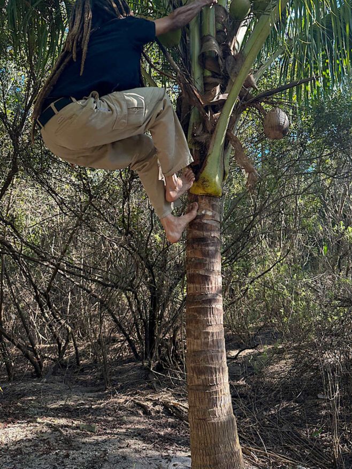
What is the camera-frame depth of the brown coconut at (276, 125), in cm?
394.7
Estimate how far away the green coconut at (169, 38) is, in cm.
373.4
